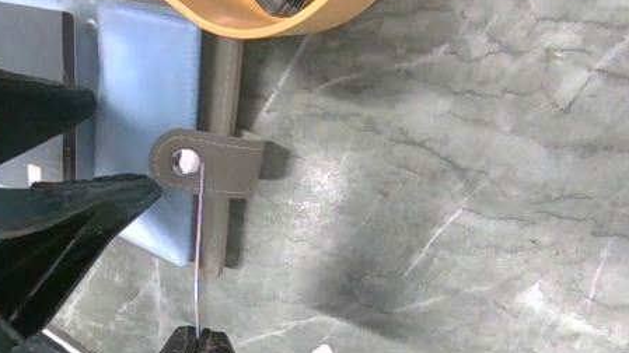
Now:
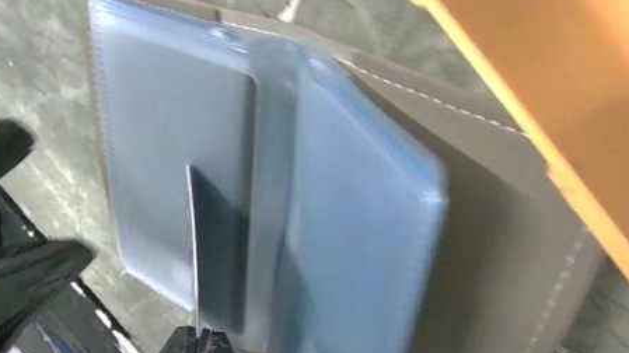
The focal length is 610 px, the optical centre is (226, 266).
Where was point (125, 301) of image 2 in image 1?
hidden
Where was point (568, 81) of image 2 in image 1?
out of view
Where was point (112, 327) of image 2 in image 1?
out of view
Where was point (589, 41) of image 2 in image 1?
out of view
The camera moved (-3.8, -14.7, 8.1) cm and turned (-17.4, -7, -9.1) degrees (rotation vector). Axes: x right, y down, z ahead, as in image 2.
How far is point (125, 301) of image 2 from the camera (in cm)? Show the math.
Same point in image 1: hidden, so can't triangulate
Depth by eye: about 26.8 cm
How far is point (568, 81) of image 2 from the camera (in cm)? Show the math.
Same point in image 1: out of view, so can't triangulate
Depth by eye: about 7.6 cm
